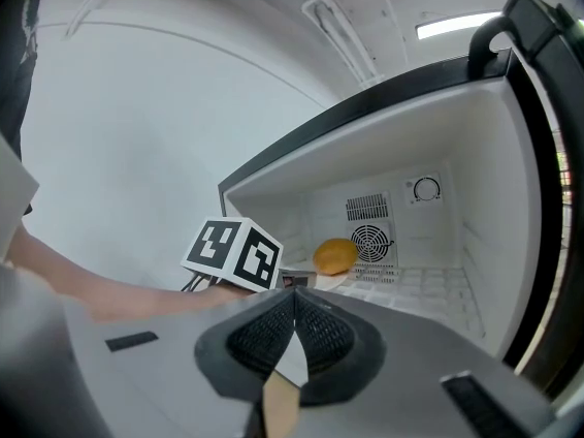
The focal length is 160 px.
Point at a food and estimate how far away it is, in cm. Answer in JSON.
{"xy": [335, 256], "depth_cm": 25.6}
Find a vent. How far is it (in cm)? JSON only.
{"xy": [370, 207], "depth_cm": 29.2}
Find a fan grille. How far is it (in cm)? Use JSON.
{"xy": [372, 243], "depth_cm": 28.3}
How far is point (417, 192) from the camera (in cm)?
22.9
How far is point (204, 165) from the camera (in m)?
0.521
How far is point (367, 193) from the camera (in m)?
0.294
